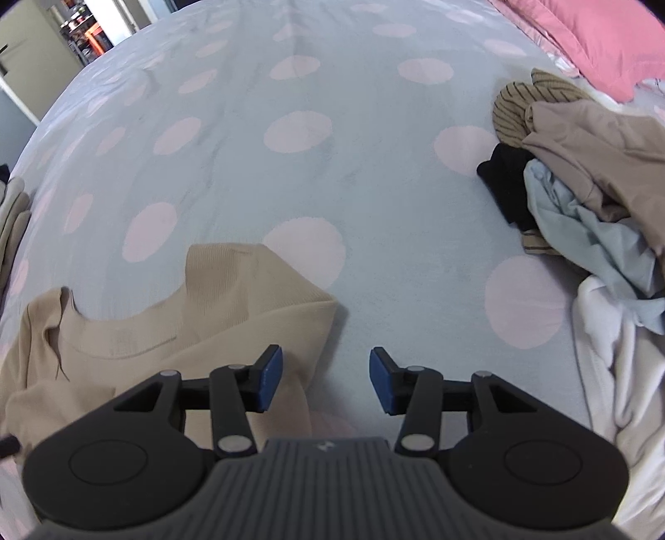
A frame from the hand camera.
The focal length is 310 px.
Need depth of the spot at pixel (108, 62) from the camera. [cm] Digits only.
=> 68.1
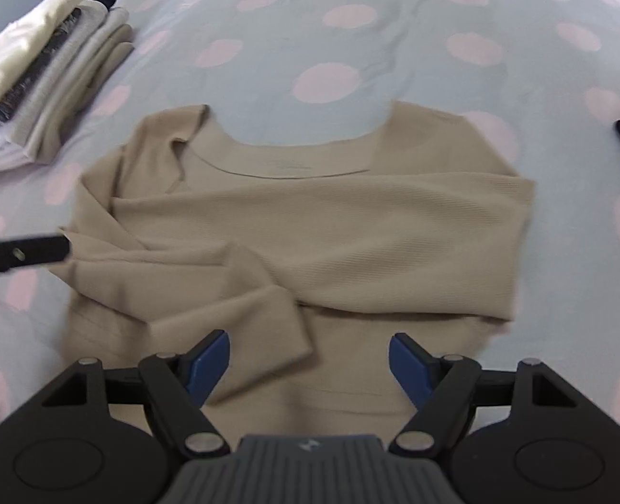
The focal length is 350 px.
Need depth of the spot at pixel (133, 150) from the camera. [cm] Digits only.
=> 33.5
